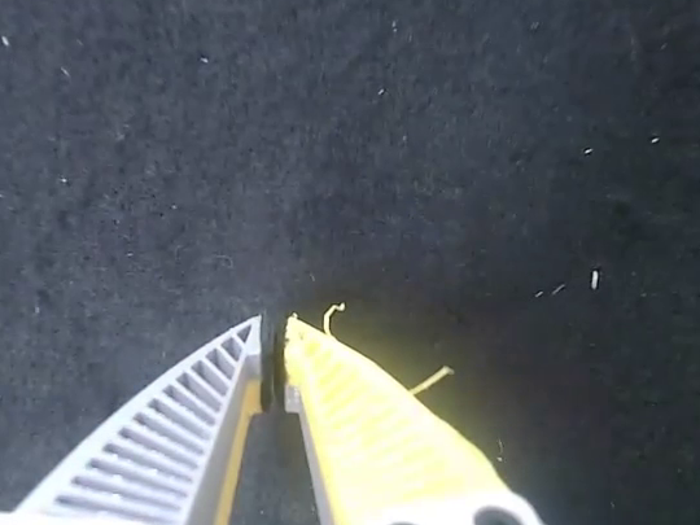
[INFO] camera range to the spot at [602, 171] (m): 0.146
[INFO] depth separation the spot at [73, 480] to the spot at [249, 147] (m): 0.060
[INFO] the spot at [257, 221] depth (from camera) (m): 0.144
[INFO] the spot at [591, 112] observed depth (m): 0.146
